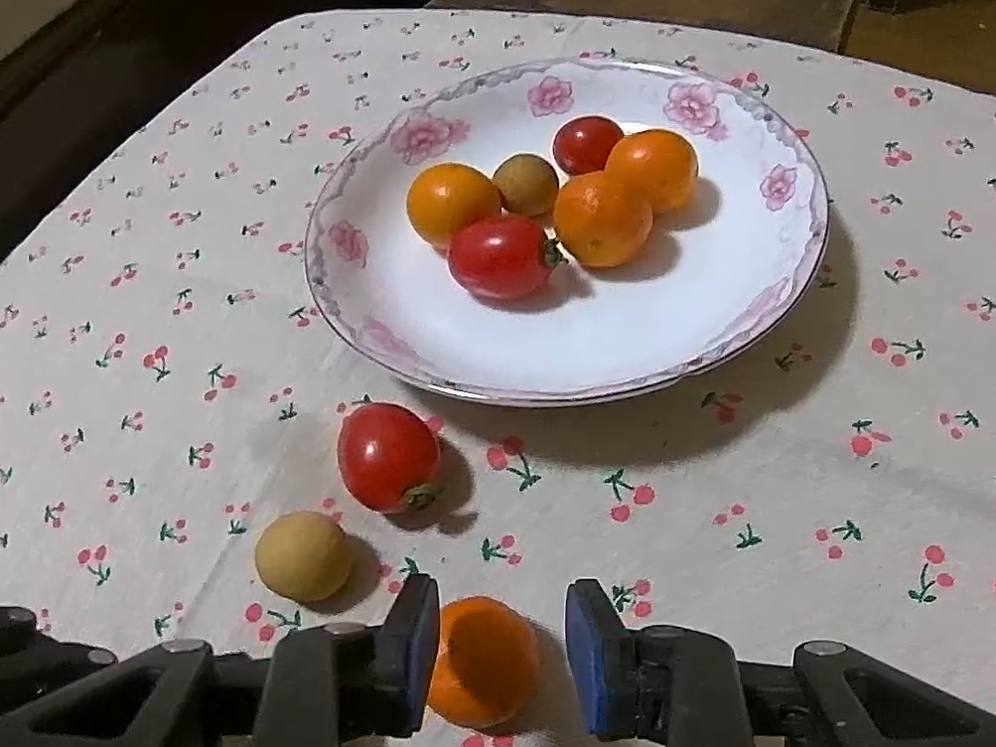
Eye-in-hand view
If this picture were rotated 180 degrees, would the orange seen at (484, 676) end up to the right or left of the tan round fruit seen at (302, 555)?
left

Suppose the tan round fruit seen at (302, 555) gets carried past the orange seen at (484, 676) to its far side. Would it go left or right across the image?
right

